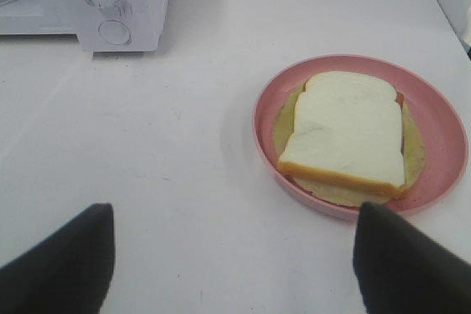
Estimate how far the sandwich at column 349, row 132 sits to the left or right of the gripper tips. Use cm. No need to be exact. right: 11 cm
sideways move needed to align with the pink plate at column 448, row 119 (cm)? No need to be exact. right: 23 cm
Suppose you drive the end effector forward by 20 cm. Would you still come up short of the pink plate at column 448, row 119? (yes/no) yes
